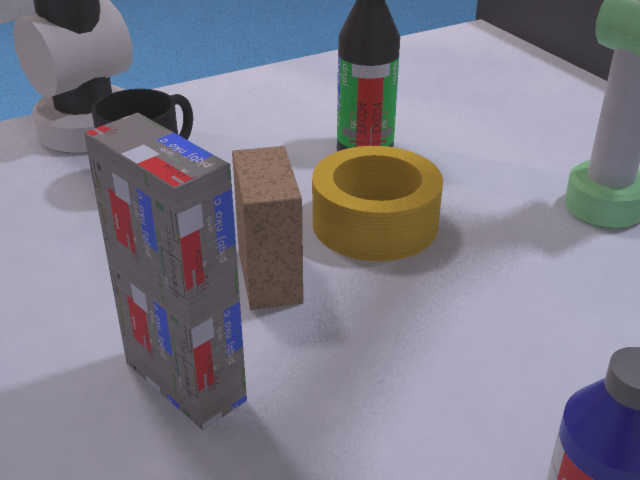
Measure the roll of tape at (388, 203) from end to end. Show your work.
Actual span: about 10.7 cm
Opposite edges: (312, 203), (440, 203)
Span in the image = 440 - 312 = 128 px
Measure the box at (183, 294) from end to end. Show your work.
Actual span: about 19.7 cm
Opposite edges: (151, 120), (208, 426)
Span in the image = sqrt((208 - 151)^2 + (426 - 120)^2) = 311 px
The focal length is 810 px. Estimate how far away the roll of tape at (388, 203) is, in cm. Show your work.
Distance from the camera = focal length * actual span / span in the image = 810 * 10.7 / 128 = 67.7 cm
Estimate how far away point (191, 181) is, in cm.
42.2
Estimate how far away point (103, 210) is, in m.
0.49
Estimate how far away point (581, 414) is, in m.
0.40
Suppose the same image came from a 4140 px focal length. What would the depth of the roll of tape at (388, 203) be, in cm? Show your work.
Distance from the camera = focal length * actual span / span in the image = 4140 * 10.7 / 128 = 346.1 cm
